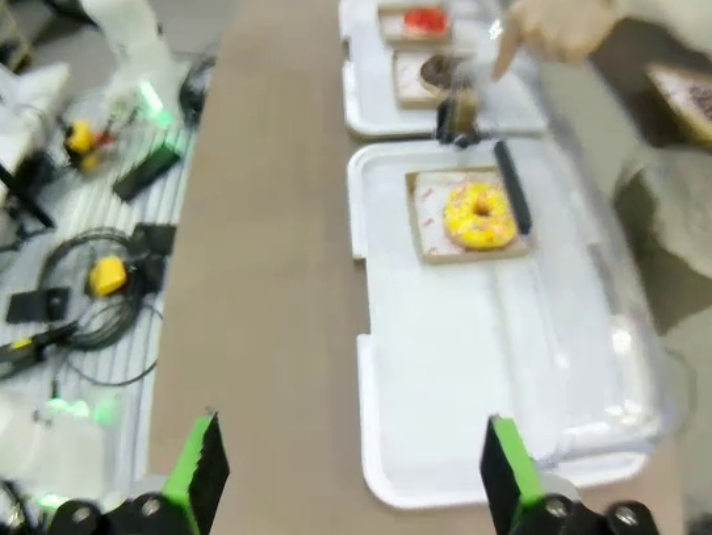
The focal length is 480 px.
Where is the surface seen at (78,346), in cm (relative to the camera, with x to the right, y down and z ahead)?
(-45.5, 12.5, 68.4)

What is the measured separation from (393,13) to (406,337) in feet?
2.222

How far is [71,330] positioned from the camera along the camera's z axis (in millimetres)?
686

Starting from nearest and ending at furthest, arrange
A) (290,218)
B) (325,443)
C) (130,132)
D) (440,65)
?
(325,443) < (290,218) < (440,65) < (130,132)

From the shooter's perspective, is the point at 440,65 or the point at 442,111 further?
the point at 440,65

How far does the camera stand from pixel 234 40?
87.2 centimetres

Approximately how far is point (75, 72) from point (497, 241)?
301.8cm

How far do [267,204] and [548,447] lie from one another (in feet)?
1.509

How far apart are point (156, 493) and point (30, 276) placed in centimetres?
88.9

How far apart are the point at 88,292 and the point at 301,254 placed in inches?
16.85

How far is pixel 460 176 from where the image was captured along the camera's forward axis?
61.2cm

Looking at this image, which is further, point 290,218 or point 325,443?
point 290,218

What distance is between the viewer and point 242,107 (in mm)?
749

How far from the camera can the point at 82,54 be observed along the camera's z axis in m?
2.633

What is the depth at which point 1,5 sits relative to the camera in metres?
2.218

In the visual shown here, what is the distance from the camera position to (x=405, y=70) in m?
0.760

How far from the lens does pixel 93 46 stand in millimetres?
2662

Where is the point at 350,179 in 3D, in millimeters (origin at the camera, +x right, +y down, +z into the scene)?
(-7, -114, 613)

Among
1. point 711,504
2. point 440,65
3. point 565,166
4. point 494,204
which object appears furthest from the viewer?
point 711,504

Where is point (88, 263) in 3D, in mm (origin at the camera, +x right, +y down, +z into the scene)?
(-484, -12, 774)

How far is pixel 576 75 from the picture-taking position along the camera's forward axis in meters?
2.007

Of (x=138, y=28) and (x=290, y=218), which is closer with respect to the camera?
(x=290, y=218)

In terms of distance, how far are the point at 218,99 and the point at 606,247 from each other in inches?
25.88
